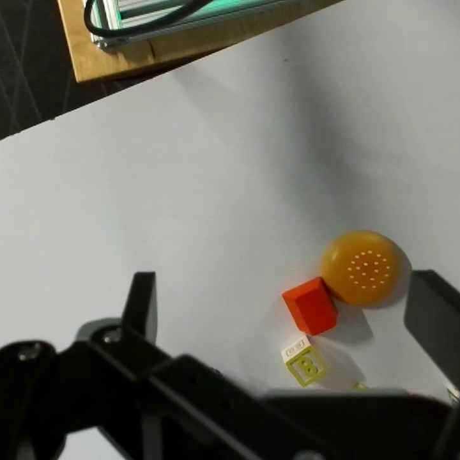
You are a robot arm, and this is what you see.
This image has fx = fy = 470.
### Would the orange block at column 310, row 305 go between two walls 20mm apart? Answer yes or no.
no

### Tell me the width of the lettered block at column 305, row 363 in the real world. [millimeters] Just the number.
32

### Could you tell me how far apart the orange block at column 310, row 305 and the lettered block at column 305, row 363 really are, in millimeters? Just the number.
56

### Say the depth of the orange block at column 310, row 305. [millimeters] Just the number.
425

